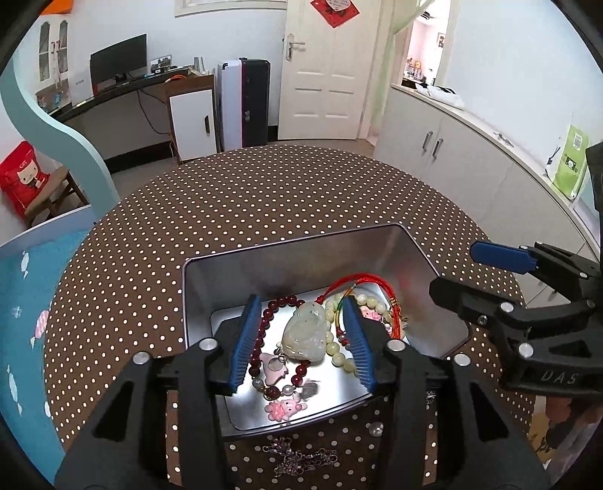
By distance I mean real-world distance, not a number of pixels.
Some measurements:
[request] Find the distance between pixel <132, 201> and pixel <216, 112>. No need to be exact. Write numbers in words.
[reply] one hundred thirty-two centimetres
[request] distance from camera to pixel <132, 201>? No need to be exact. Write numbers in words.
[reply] twenty-five centimetres
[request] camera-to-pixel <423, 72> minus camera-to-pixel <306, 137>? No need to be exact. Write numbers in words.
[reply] one hundred forty-seven centimetres
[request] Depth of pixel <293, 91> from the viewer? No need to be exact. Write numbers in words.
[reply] one hundred sixty-seven centimetres
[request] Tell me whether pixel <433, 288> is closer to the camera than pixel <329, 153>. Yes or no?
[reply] yes
